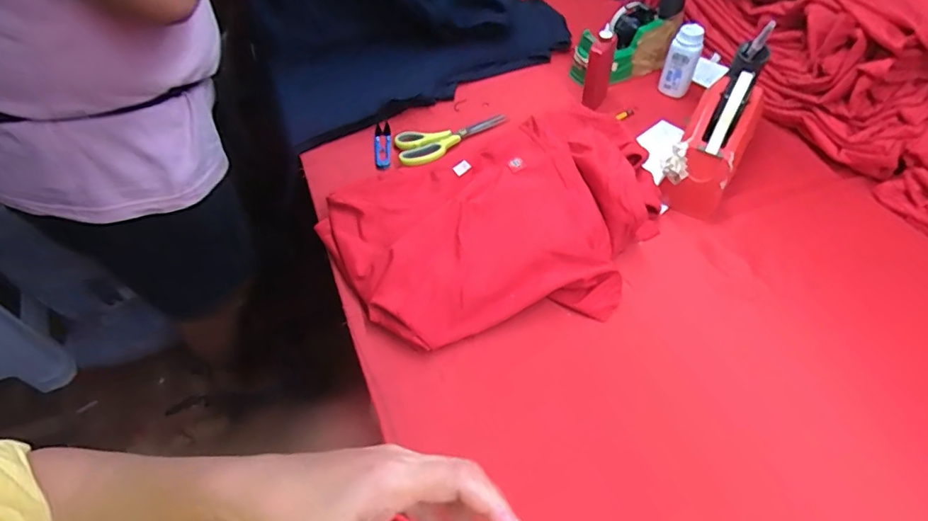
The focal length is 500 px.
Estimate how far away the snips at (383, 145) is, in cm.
72.9
